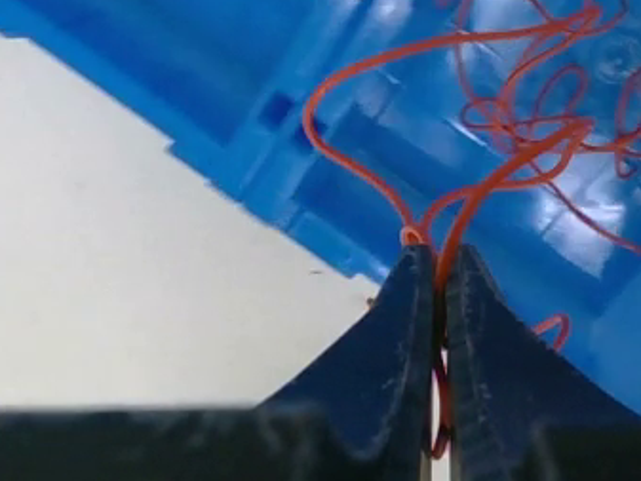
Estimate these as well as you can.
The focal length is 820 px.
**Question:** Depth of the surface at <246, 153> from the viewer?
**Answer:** 233 mm.

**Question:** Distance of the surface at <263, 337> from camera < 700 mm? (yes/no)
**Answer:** Yes.

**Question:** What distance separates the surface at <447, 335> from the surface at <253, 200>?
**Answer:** 145 mm.

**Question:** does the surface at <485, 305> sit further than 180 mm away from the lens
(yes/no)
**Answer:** No.

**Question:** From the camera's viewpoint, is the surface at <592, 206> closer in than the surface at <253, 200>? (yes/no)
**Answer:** No.

